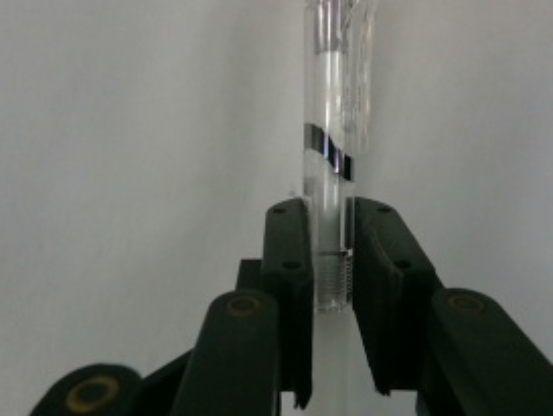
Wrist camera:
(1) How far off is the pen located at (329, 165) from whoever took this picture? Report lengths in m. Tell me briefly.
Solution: Measured from the camera, the pen located at (329, 165) is 0.083 m away.
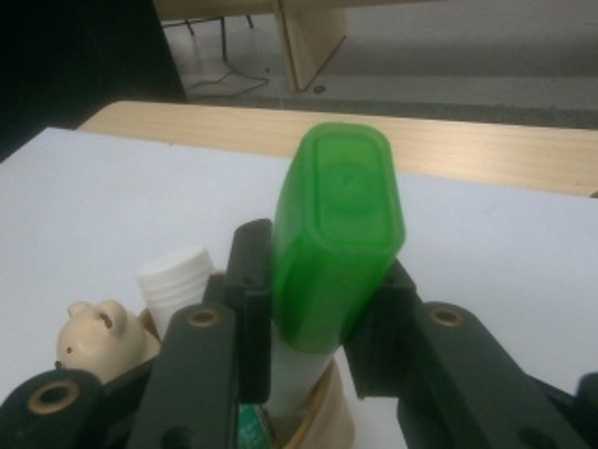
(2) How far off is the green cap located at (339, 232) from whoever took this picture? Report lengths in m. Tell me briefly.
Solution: Measured from the camera, the green cap located at (339, 232) is 0.065 m away.
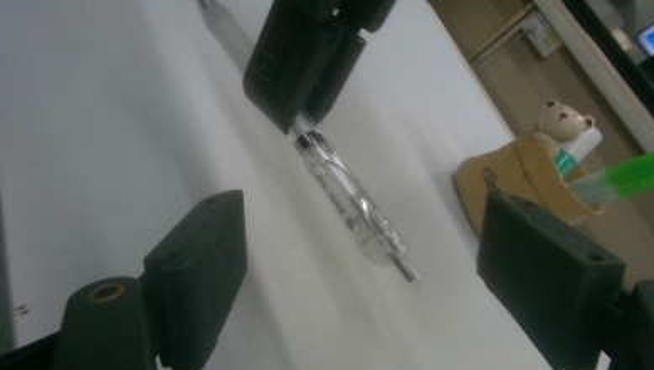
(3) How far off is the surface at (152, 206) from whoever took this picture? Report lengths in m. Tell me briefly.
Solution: Measured from the camera, the surface at (152, 206) is 0.149 m away.
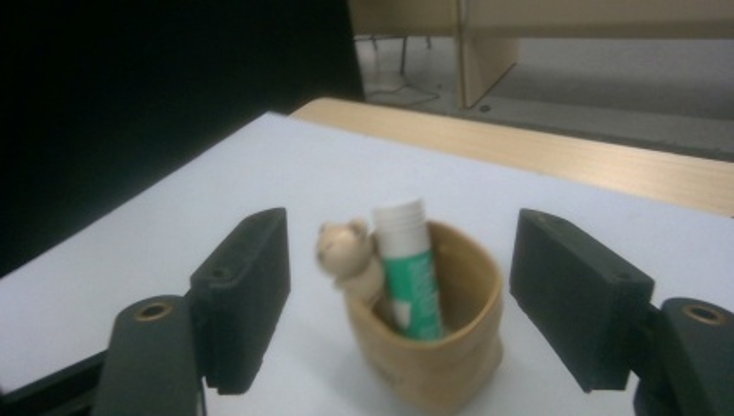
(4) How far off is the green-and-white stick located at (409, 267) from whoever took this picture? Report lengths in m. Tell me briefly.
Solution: Measured from the camera, the green-and-white stick located at (409, 267) is 0.178 m away.
